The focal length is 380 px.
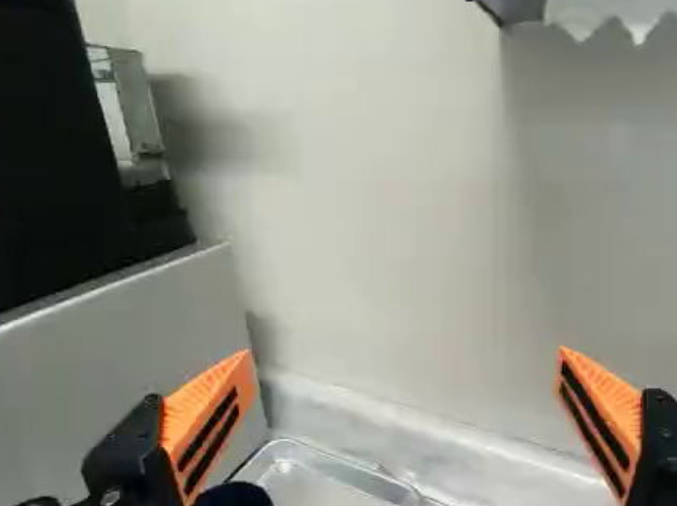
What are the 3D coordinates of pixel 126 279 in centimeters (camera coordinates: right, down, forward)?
(-18.5, 2.5, 37.1)

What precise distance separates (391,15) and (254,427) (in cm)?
50.9

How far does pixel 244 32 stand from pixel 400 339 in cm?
38.8

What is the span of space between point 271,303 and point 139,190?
0.220 metres

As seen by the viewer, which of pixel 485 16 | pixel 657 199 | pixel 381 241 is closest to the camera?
pixel 657 199

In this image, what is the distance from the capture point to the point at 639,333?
0.307 m

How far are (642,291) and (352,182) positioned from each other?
0.997 feet

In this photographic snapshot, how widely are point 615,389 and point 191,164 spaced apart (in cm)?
54.8

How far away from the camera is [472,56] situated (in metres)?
0.323

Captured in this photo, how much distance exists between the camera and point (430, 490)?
1.507 feet

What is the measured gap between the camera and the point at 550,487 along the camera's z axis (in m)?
0.375

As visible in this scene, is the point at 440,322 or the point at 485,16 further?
the point at 440,322

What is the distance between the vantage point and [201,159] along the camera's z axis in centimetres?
54.2

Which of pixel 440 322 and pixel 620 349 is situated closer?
pixel 620 349

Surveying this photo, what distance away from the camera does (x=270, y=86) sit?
1.472 ft

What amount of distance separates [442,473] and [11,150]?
1.709ft

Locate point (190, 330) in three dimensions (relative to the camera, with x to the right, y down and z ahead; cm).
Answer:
(-15.3, 8.2, 42.7)

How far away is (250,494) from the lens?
0.319m

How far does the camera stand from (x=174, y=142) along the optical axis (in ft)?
1.835

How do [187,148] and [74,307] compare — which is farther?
[187,148]

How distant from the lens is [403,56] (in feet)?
1.168

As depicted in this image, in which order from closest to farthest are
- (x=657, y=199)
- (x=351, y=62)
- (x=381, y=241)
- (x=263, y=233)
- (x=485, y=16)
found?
(x=657, y=199), (x=485, y=16), (x=351, y=62), (x=381, y=241), (x=263, y=233)

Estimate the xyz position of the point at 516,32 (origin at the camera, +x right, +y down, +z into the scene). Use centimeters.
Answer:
(14.5, -18.0, 29.9)
